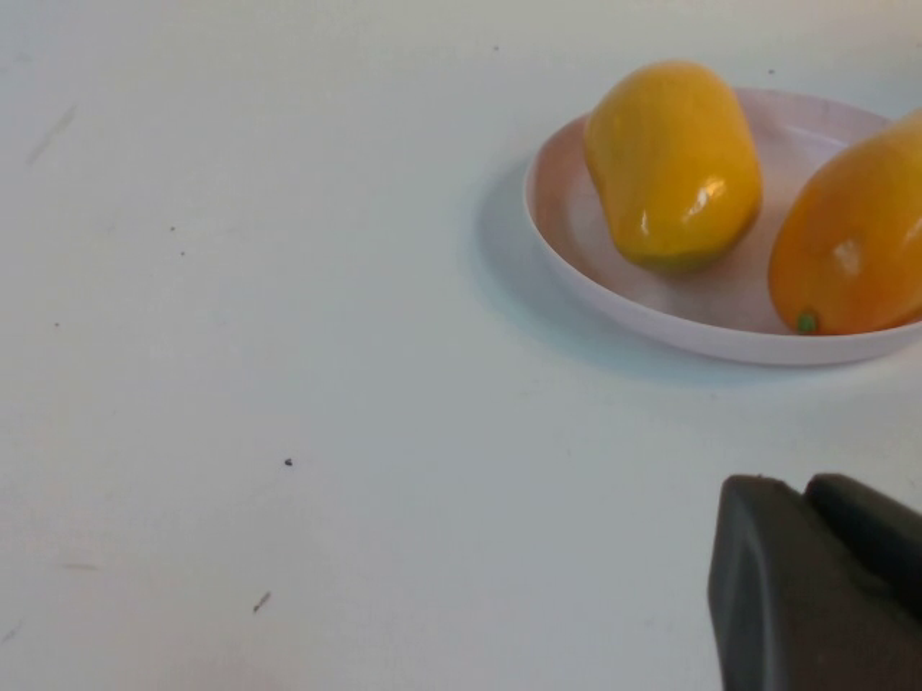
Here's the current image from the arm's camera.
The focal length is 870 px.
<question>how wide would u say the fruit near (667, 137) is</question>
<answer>About 5.7 centimetres, judging by the image.</answer>
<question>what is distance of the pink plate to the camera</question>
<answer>About 32.2 centimetres from the camera.</answer>
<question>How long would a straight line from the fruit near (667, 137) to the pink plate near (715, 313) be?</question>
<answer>Somewhere around 6.6 centimetres.</answer>
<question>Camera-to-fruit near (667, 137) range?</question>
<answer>I'd say 30.6 centimetres.</answer>
